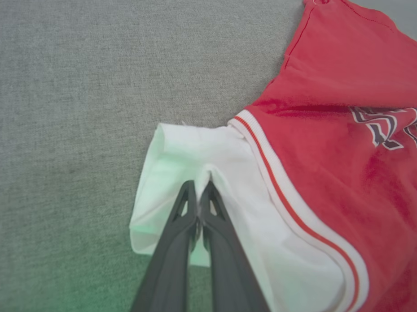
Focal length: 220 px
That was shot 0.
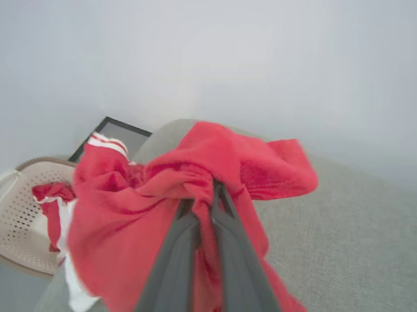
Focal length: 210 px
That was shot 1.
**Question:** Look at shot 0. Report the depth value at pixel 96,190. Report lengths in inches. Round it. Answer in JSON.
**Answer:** {"answer_in": 4}

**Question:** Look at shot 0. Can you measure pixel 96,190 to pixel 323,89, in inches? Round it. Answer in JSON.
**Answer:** {"answer_in": 7}

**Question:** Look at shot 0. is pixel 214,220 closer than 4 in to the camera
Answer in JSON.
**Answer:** {"answer": true}

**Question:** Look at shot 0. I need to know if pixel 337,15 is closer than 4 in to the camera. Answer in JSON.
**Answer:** {"answer": false}

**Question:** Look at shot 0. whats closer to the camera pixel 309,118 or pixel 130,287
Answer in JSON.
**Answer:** {"answer": "pixel 130,287"}

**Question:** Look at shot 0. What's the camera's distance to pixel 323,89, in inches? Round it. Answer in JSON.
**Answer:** {"answer_in": 7}

